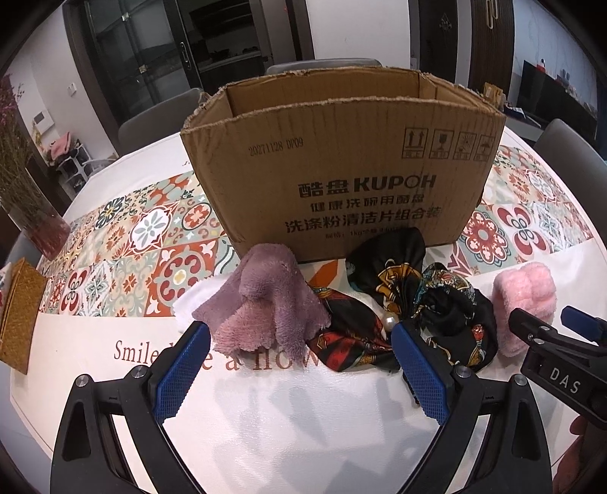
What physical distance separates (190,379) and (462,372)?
11.0 cm

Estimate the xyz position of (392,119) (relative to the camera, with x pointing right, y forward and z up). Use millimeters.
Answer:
(54, 113, 82)

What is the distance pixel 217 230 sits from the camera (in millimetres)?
284

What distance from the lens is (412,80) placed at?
193 millimetres

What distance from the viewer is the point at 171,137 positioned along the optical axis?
572 millimetres

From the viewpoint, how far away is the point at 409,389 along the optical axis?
153mm

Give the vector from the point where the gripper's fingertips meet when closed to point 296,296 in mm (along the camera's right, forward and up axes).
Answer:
(-3, 50, 6)

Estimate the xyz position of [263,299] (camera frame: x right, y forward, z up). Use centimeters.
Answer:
(-2.8, 17.2, -3.1)

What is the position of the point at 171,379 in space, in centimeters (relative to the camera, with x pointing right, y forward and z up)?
(-4.8, 6.8, -4.4)

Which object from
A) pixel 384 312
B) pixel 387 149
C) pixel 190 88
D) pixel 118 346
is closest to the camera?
pixel 387 149

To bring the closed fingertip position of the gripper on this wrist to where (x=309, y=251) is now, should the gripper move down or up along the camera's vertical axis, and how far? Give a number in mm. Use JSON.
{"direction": "up", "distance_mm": 41}

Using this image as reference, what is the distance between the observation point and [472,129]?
0.359ft

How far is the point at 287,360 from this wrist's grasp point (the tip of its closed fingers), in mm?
75

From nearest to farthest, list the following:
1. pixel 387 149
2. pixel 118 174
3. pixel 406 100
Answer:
pixel 406 100 → pixel 387 149 → pixel 118 174

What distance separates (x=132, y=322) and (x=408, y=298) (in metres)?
0.30

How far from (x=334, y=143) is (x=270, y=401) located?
195 mm

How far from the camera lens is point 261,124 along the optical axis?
115mm

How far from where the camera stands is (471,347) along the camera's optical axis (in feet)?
0.42

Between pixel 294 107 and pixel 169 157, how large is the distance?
1.661 ft

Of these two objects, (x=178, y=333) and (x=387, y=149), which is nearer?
(x=387, y=149)

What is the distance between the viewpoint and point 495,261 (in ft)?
0.66

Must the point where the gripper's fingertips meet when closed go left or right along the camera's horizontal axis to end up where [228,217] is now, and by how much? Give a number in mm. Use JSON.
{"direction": "left", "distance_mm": 56}

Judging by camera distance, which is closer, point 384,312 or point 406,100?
point 406,100

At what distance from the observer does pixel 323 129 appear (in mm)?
120

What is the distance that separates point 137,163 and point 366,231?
2.170ft

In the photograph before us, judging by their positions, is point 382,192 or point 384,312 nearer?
point 382,192

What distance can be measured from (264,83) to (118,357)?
35.7cm
